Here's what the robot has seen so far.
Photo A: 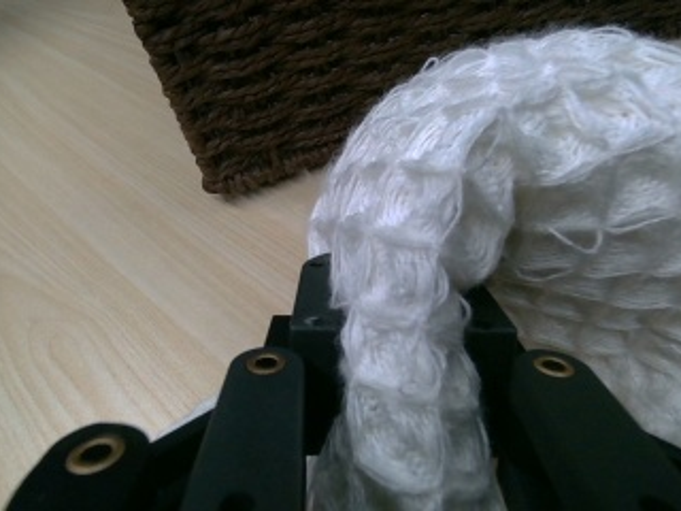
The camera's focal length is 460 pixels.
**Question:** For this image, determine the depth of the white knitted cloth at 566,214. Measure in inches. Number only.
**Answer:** 3.0

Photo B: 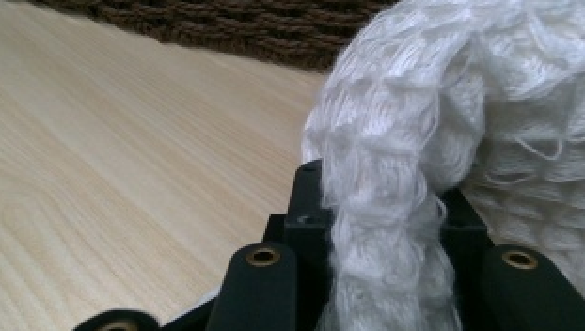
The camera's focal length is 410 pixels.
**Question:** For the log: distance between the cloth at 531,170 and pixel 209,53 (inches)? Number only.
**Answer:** 7.2

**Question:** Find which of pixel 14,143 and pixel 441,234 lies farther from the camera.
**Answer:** pixel 14,143

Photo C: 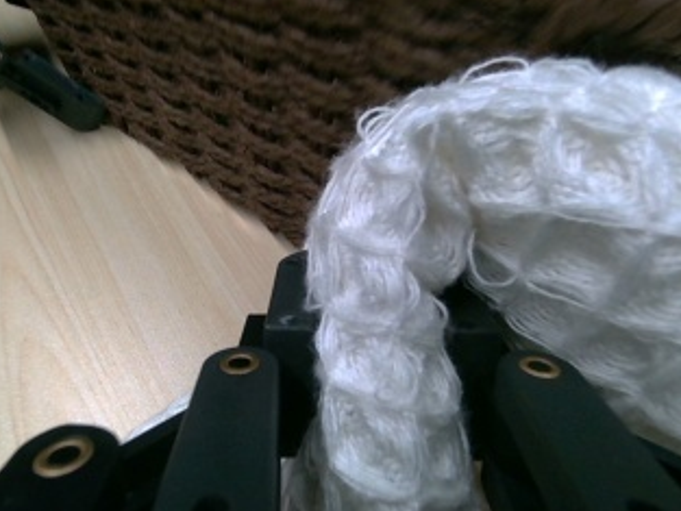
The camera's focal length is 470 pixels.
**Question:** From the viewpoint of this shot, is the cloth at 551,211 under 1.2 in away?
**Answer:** No.

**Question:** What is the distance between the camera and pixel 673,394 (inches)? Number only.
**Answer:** 3.0

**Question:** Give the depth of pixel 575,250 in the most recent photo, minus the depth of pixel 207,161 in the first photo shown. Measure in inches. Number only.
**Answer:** -4.7

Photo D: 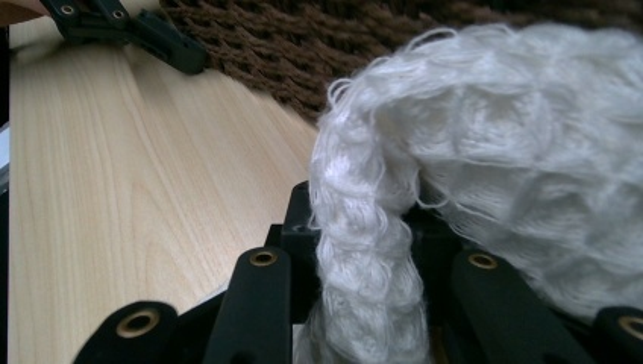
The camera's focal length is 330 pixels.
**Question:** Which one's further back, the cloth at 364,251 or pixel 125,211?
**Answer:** pixel 125,211

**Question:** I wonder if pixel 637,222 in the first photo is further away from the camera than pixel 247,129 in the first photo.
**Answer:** No.

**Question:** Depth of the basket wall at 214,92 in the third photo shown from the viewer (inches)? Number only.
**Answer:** 6.1

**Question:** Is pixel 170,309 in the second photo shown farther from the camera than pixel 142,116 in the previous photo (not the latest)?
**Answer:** No.

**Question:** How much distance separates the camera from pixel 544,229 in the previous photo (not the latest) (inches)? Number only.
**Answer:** 2.9

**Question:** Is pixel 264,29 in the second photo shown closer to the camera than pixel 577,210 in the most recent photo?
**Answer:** No.

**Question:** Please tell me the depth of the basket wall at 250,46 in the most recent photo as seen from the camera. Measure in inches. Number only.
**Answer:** 6.1

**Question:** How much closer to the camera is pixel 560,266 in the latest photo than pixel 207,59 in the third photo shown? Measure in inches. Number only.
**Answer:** 2.8

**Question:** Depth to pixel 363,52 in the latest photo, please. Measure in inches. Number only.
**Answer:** 4.2

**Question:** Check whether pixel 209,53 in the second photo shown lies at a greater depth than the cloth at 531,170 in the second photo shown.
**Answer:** Yes.

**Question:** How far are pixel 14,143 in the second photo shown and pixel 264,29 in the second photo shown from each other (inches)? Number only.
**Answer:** 5.2

